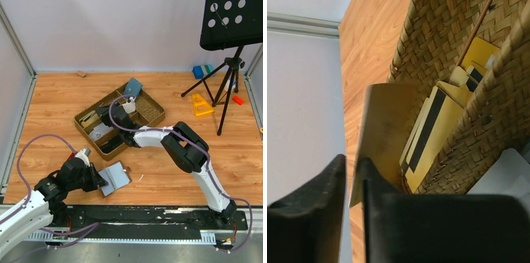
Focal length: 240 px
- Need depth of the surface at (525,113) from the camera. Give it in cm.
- 13.0 cm
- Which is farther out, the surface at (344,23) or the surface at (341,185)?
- the surface at (344,23)
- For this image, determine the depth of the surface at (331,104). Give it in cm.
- 55.3 cm
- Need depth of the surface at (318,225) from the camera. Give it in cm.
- 6.1 cm
